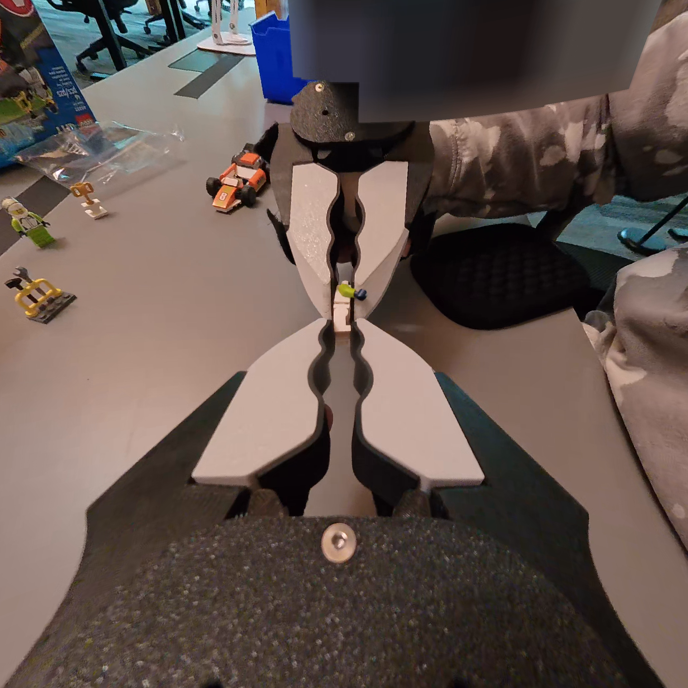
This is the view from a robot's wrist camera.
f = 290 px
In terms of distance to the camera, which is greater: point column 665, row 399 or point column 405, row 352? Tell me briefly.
It's point column 665, row 399.
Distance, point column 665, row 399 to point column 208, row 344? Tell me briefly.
Estimated: 13.4 in.
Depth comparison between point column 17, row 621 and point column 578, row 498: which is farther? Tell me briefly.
It's point column 578, row 498.
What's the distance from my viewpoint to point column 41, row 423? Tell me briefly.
Somewhere near 7.6 in.
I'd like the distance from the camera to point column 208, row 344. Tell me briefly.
Approximately 9.4 in.
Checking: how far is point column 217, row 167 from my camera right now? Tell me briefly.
Roughly 15.9 in.
